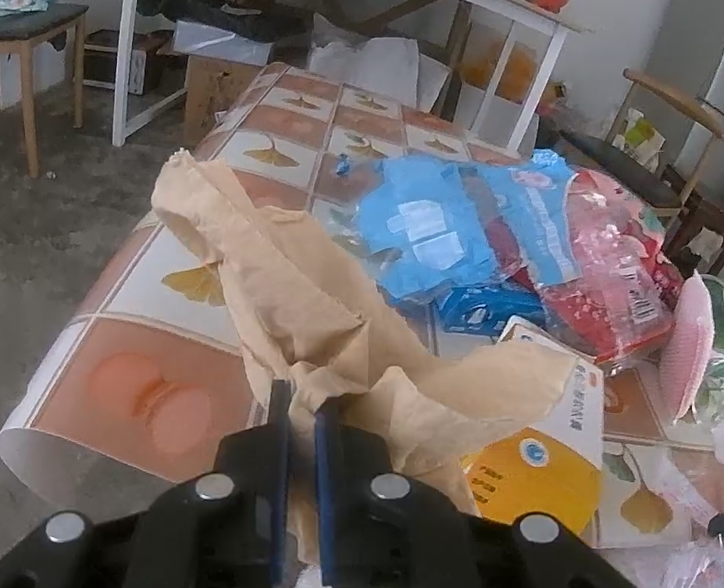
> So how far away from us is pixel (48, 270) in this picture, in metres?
~0.872 metres
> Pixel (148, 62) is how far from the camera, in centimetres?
~157.1 centimetres
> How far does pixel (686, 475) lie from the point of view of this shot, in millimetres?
~277 millimetres
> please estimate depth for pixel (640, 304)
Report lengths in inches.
~12.6 inches
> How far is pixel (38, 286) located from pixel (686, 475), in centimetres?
~107.6 centimetres
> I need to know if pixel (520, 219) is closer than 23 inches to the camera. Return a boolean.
True
